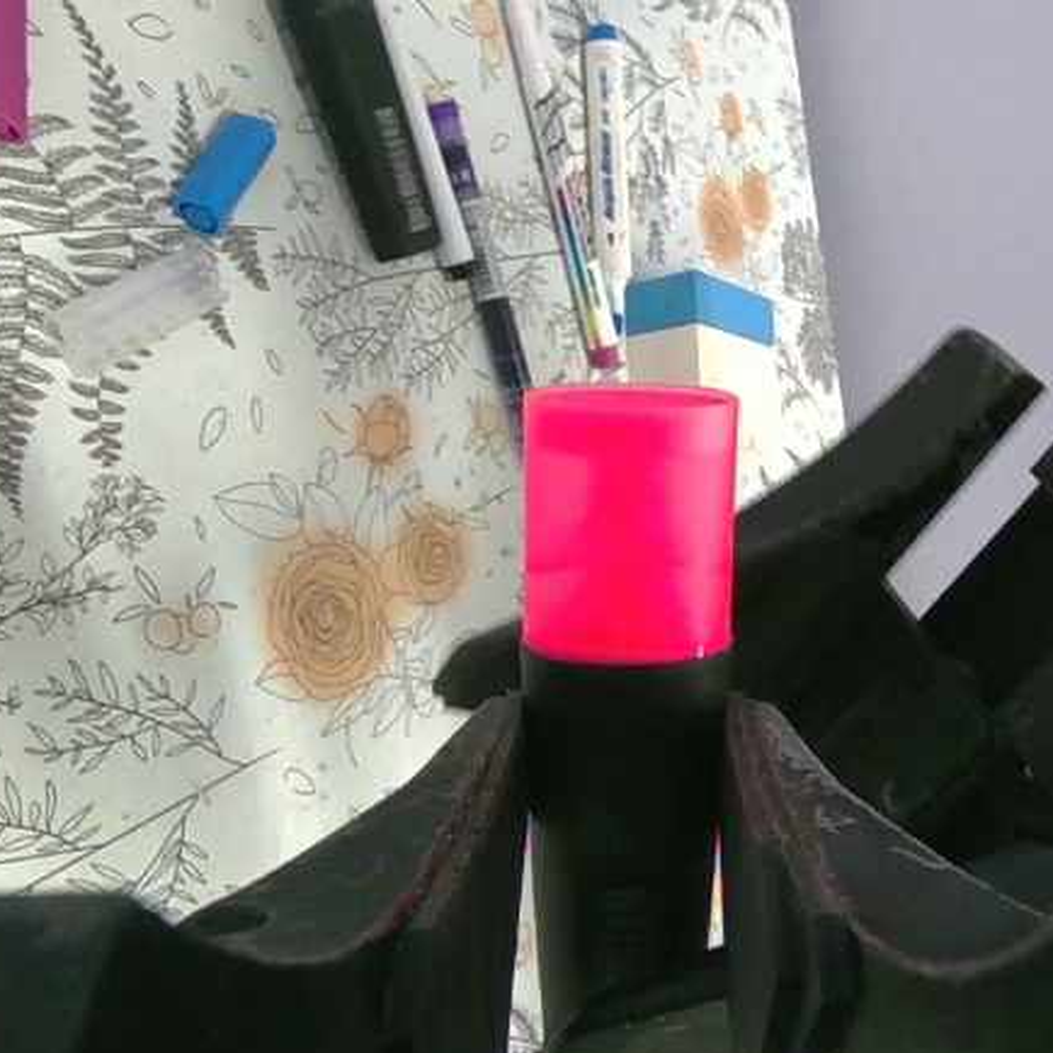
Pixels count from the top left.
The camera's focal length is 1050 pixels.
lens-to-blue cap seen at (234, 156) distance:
9.7 in
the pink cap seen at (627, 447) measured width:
1.0 in
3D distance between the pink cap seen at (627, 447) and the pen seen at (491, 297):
8.8 in
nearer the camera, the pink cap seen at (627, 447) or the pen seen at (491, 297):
the pink cap
